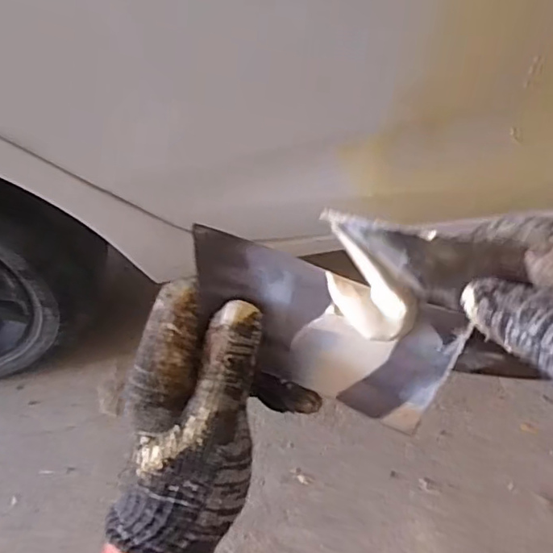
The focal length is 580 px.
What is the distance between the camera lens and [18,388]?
2.705 ft

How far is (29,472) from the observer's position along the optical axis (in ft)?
2.507

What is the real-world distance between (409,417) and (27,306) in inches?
21.64

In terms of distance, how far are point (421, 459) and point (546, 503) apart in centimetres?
15.9

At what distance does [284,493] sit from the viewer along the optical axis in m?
0.785

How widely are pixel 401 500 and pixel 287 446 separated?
16.5cm

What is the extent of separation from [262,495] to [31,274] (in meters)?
0.416

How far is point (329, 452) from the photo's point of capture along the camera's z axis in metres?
0.811

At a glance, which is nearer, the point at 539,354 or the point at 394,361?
the point at 539,354

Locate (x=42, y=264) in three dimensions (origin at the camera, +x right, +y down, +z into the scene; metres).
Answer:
(-0.258, -0.013, 0.633)

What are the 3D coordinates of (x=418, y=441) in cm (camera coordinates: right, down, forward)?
(19.4, 22.5, 80.0)

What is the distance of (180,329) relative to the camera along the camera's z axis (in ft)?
0.895

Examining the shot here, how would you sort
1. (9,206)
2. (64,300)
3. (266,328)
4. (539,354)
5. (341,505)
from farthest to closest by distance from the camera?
(341,505) > (64,300) > (9,206) > (266,328) > (539,354)

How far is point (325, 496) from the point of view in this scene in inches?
30.77

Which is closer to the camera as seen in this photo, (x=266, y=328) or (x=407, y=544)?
(x=266, y=328)

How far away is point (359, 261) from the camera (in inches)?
9.62

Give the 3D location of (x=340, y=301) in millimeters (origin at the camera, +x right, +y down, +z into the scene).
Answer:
(29, 11, 262)

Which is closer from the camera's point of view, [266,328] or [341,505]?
[266,328]

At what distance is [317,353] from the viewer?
0.286 metres

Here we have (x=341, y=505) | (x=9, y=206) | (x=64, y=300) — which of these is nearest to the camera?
(x=9, y=206)

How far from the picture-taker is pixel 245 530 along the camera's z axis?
75.8 centimetres

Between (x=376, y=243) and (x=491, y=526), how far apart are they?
65.2cm

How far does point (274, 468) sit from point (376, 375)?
57.2 centimetres
